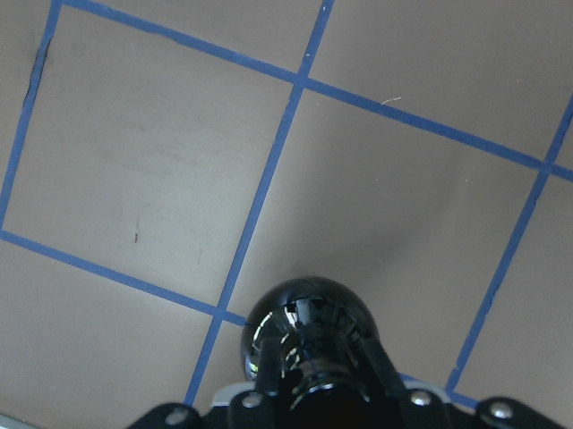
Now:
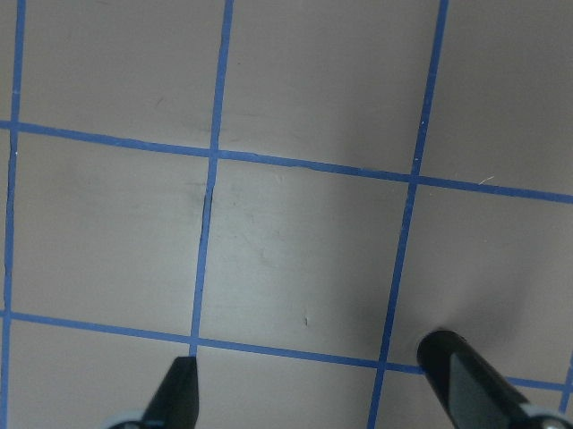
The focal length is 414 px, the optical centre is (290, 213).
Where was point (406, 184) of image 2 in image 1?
[290, 85]
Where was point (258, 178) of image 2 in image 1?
[107, 39]
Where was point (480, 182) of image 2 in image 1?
[382, 102]
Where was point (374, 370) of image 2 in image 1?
[209, 317]
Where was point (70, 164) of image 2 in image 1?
out of view
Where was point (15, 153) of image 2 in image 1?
out of view
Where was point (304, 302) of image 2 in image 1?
[138, 212]
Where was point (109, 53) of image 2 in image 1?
out of view
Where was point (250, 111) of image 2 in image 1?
out of view
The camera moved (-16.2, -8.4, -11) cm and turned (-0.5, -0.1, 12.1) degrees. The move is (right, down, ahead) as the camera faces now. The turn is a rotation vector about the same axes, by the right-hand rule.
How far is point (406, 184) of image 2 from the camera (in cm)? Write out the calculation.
In image 1: (290, 85)
Lens distortion: small
Without the rotation = (290, 85) rotated by (0.5, 0.1, -12.1) degrees = (263, 84)
Disparity in x = 263 - 406 = -143 px
Pixels from centre = 263 - 290 = -27 px
Depth = (focal length * move right - pixels from centre * move ahead) / disparity = (414 * (-16.2) - (-27) * (-11)) / (-143) = (-6706.8 - 297) / (-143) = -7003.8 / (-143) = 49.0 cm
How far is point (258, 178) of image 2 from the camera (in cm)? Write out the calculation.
In image 1: (107, 39)
Lens distortion: small
Without the rotation = (107, 39) rotated by (0.5, 0.1, -12.1) degrees = (74, 77)
Disparity in x = 74 - 258 = -184 px
Pixels from centre = 74 - 290 = -216 px
Depth = (focal length * move right - pixels from centre * move ahead) / disparity = (414 * (-16.2) - (-216) * (-11)) / (-184) = (-6706.8 - 2376) / (-184) = -9082.8 / (-184) = 49.4 cm
